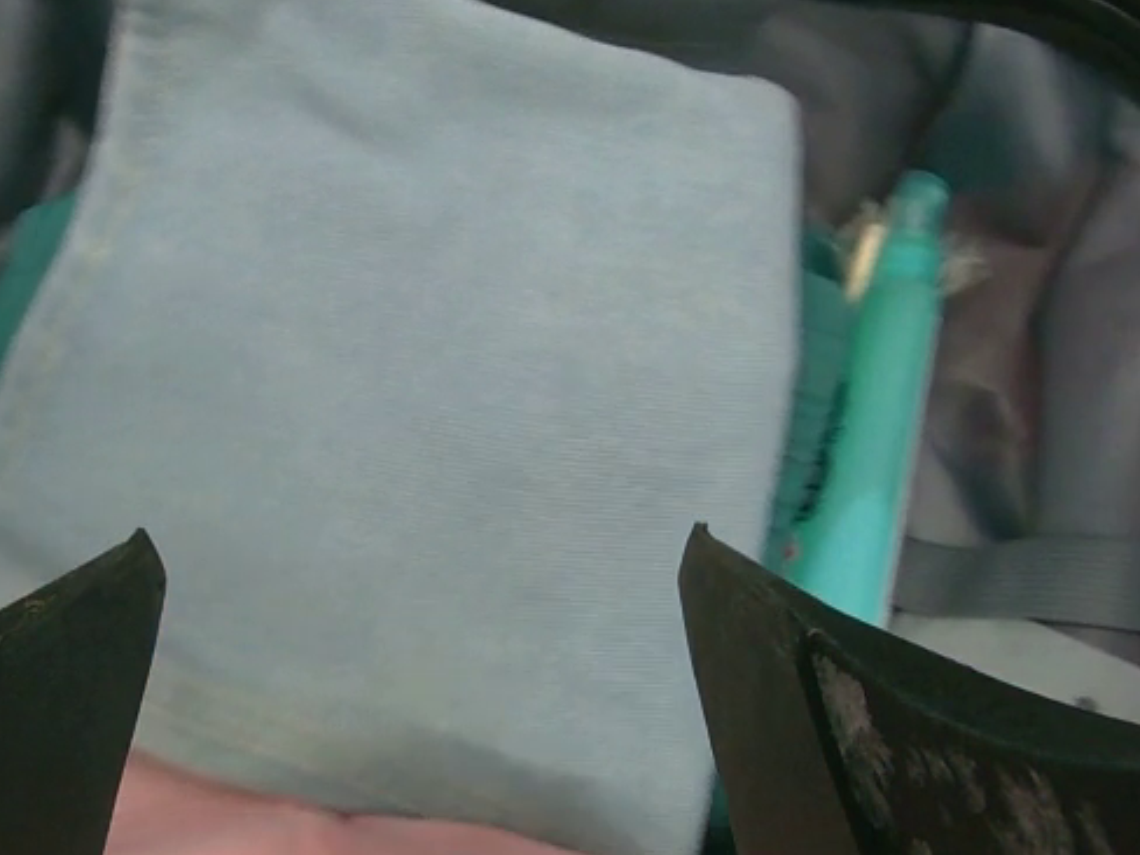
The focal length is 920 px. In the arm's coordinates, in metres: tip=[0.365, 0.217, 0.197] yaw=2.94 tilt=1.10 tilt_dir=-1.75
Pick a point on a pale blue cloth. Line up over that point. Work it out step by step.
Pale blue cloth: pixel (409, 323)
Where the gripper would land: (454, 604)
Offset right in the picture ≈ -0.012 m
Offset up in the picture ≈ 0.081 m
Picture right, in the arm's axes = (cos(yaw), sin(yaw)) = (cos(2.94), sin(2.94)) = (-0.980, 0.200)
Picture up, in the arm's axes = (-sin(yaw), cos(yaw)) = (-0.200, -0.980)
Move = offset right × picture right + offset up × picture up = -0.012 × (-0.980, 0.200) + 0.081 × (-0.200, -0.980) = (-0.004, -0.082) m
New position = tip + move = (0.365, 0.217) + (-0.004, -0.082) = (0.361, 0.135) m
Length of the move = √((-0.004)² + (-0.082)²) = 0.082 m
Lined up to begin with (within 0.02 m)? 0.082 ≥ 0.02, so no
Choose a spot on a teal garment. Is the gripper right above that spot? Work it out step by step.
Teal garment: pixel (40, 227)
Where the gripper would land: (454, 604)
Offset right in the picture ≈ -0.137 m
Offset up in the picture ≈ 0.126 m
Picture right, in the arm's axes = (cos(yaw), sin(yaw)) = (cos(2.94), sin(2.94)) = (-0.980, 0.200)
Picture up, in the arm's axes = (-sin(yaw), cos(yaw)) = (-0.200, -0.980)
Move = offset right × picture right + offset up × picture up = -0.137 × (-0.980, 0.200) + 0.126 × (-0.200, -0.980) = (0.109, -0.151) m
New position = tip + move = (0.365, 0.217) + (0.109, -0.151) = (0.474, 0.066) m
Length of the move = √(0.109² + (-0.151)²) = 0.186 m
Lined up (within 0.02 m)? 0.186 ≥ 0.02, so no
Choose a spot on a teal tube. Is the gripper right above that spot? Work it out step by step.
Teal tube: pixel (839, 554)
Where the gripper would land: (454, 604)
Offset right in the picture ≈ 0.108 m
Offset up in the picture ≈ 0.011 m
Picture right, in the arm's axes = (cos(yaw), sin(yaw)) = (cos(2.94), sin(2.94)) = (-0.980, 0.200)
Picture up, in the arm's axes = (-sin(yaw), cos(yaw)) = (-0.200, -0.980)
Move = offset right × picture right + offset up × picture up = 0.108 × (-0.980, 0.200) + 0.011 × (-0.200, -0.980) = (-0.108, 0.011) m
New position = tip + move = (0.365, 0.217) + (-0.108, 0.011) = (0.257, 0.228) m
Length of the move = √((-0.108)² + 0.011²) = 0.109 m
Lined up (within 0.02 m)? 0.109 ≥ 0.02, so no
